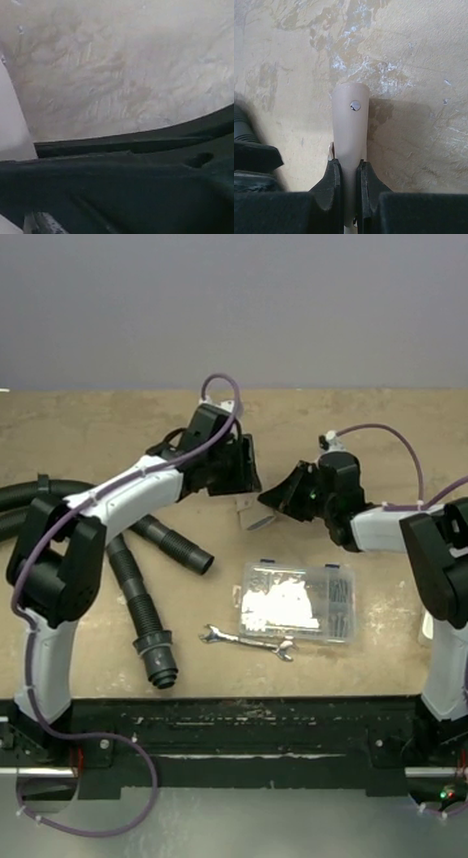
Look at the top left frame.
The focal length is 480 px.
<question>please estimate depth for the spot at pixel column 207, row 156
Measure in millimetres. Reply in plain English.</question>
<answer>Measured from the camera, the spot at pixel column 207, row 156 is 166 mm away.</answer>
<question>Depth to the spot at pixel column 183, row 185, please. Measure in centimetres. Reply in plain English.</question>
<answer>The distance from the camera to the spot at pixel column 183, row 185 is 16.6 cm.</answer>
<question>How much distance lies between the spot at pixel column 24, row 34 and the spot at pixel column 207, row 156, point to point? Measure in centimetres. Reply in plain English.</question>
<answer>Straight-line distance, the spot at pixel column 24, row 34 to the spot at pixel column 207, row 156: 11.7 cm.</answer>
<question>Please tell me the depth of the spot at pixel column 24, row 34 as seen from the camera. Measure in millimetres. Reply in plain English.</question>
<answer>The spot at pixel column 24, row 34 is at a depth of 238 mm.</answer>
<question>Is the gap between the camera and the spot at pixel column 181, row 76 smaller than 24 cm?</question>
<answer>no</answer>
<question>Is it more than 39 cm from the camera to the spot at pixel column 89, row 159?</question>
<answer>no</answer>
